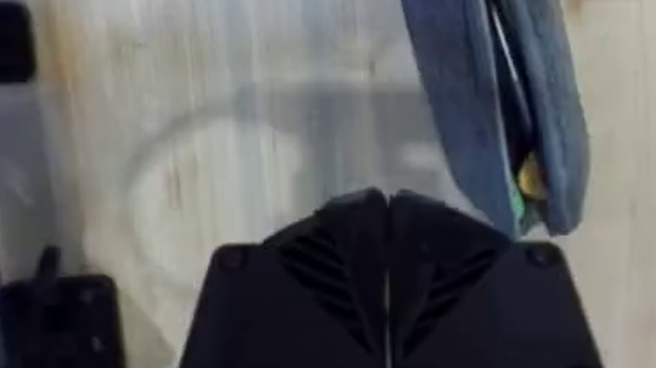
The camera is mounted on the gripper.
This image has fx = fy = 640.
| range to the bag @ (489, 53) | 296 millimetres |
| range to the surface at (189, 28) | 382 millimetres |
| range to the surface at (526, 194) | 324 millimetres |
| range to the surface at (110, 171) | 402 millimetres |
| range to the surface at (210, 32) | 383 millimetres |
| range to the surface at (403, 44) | 382 millimetres |
